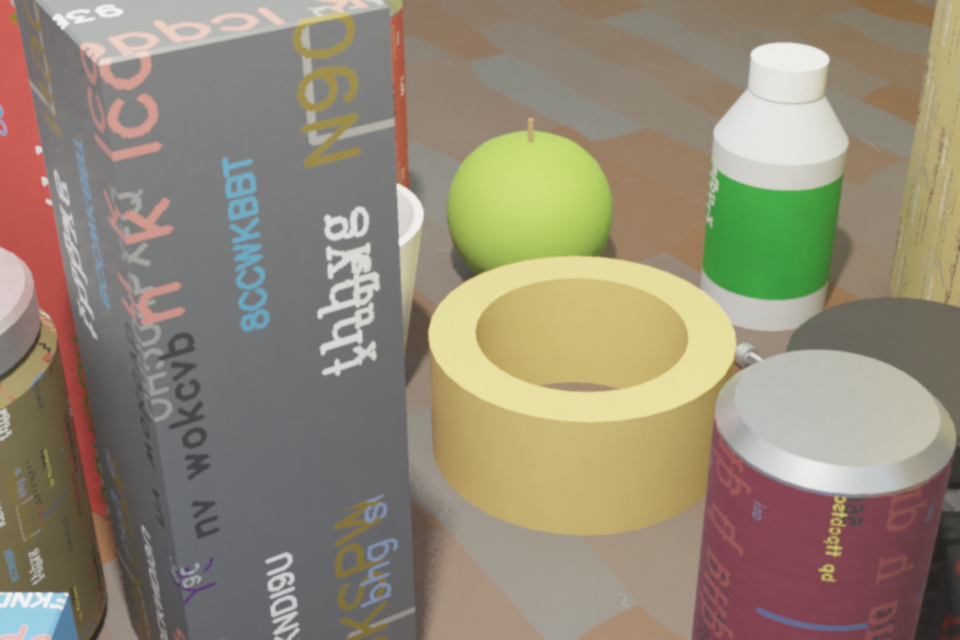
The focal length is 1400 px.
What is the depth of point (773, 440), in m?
0.302
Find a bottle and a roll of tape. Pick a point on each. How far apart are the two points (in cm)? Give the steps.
Bottle: pixel (775, 193), depth ≈ 55.5 cm
Roll of tape: pixel (577, 436), depth ≈ 45.7 cm
Gap across the image ≈ 12.3 cm
Depth gap = 55.5 - 45.7 = 9.8 cm
Total distance = √(gap across the image² + depth gap²) = √(12.3² + 9.8²) = 15.7 cm
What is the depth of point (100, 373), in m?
0.370
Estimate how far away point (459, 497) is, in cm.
49.7
